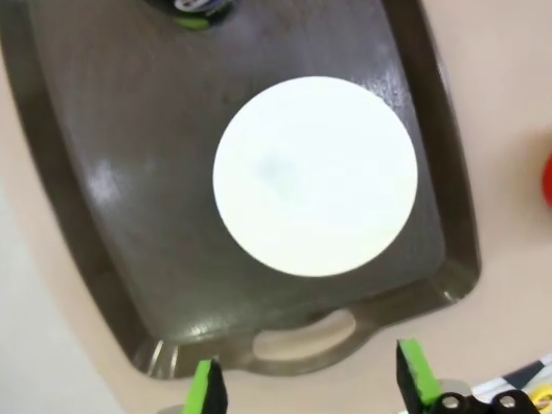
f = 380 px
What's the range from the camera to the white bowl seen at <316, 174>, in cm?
Approx. 20.6 cm
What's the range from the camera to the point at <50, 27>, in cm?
Approx. 23.2 cm
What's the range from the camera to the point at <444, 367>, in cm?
Approx. 30.0 cm
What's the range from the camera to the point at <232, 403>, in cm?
Approx. 31.6 cm
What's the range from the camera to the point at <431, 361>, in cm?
Approx. 29.9 cm
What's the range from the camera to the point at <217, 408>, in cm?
Approx. 11.8 cm
